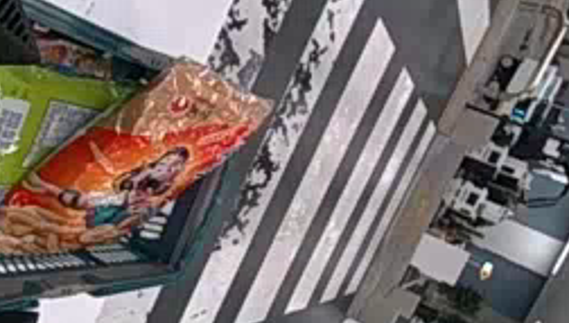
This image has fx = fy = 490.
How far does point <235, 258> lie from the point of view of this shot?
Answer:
2.835 metres
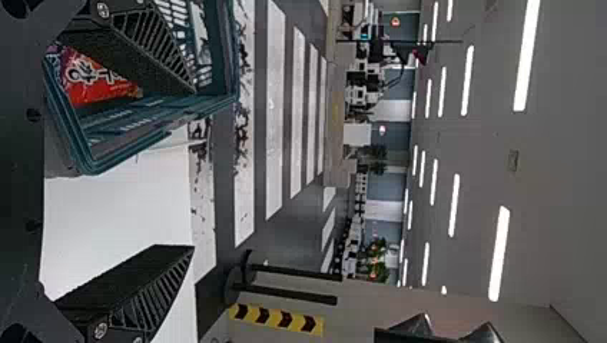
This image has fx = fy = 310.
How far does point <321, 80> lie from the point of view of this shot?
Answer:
5.831 metres
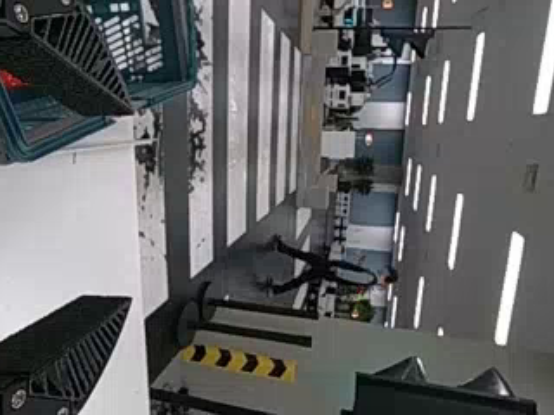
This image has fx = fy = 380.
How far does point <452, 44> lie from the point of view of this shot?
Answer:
7.547 metres
